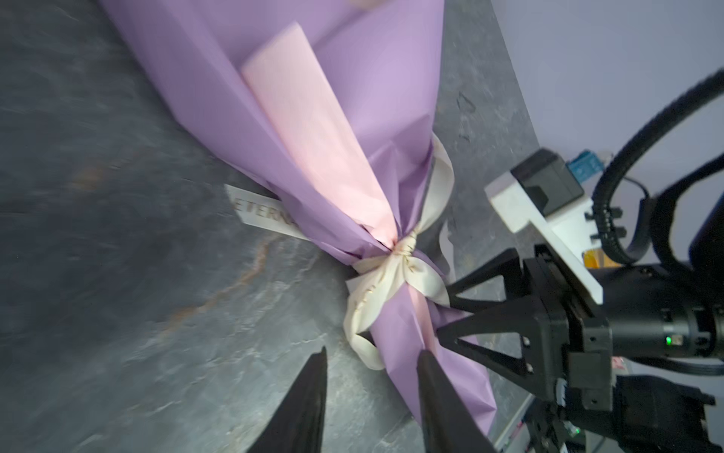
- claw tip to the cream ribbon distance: 10.9 cm
